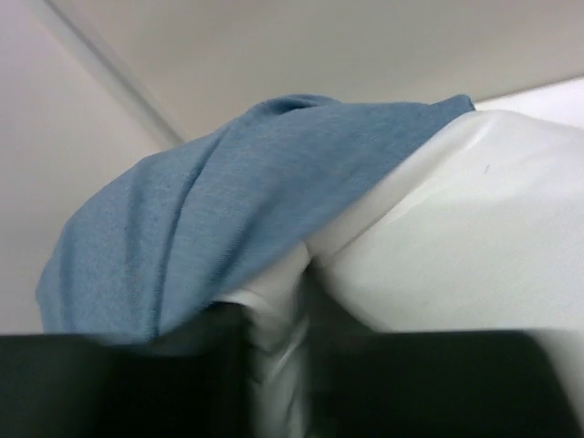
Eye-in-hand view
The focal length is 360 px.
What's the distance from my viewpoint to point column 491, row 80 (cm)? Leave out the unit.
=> 41.6
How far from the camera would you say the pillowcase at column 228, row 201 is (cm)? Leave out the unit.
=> 10.9
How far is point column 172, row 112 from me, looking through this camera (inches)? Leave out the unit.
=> 26.5
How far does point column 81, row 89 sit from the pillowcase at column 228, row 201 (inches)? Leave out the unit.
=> 25.9
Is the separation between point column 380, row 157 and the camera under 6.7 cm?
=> no
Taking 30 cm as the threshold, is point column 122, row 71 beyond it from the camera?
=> yes
